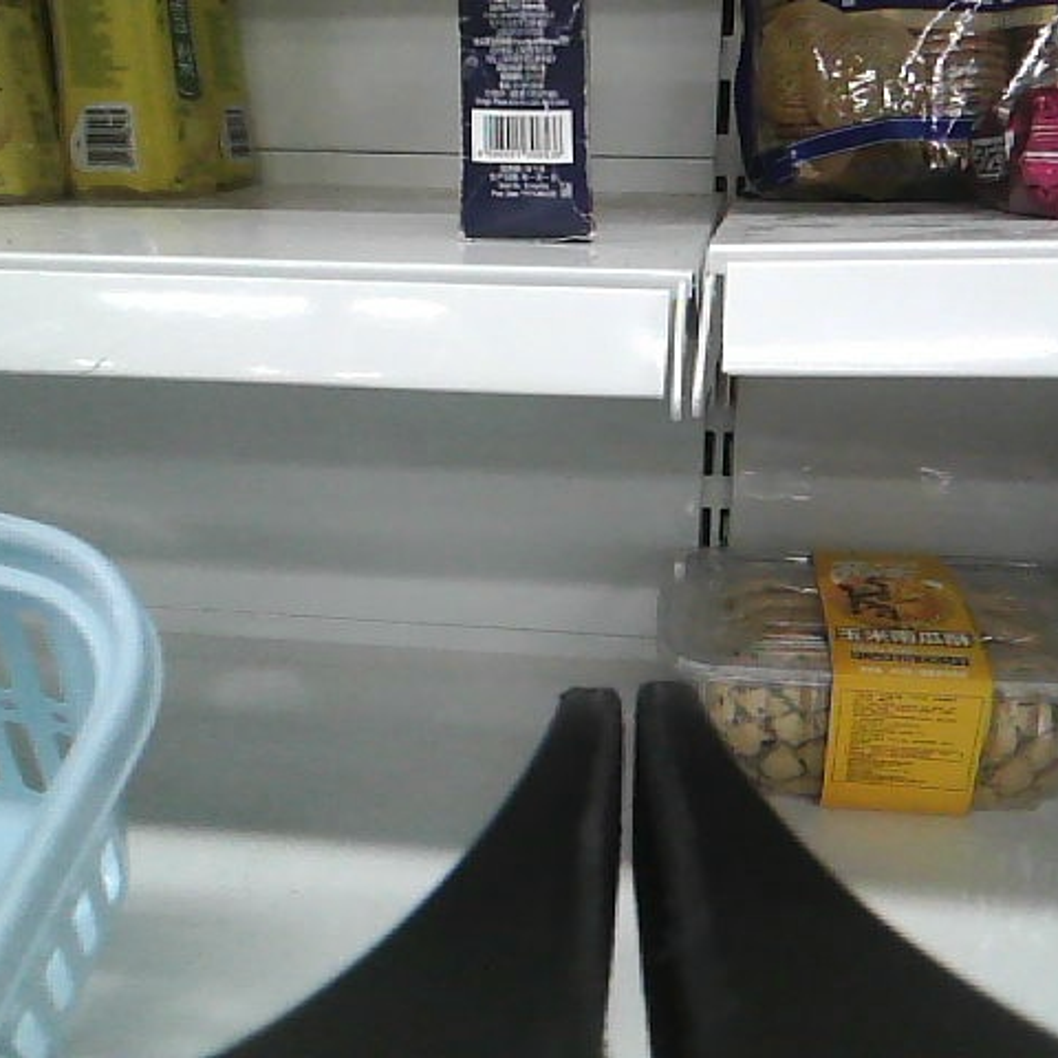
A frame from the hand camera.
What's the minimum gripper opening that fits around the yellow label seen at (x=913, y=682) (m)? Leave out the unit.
0.072
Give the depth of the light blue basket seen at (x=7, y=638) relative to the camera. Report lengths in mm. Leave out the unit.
357
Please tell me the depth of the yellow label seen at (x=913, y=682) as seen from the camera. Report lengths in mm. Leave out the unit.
512
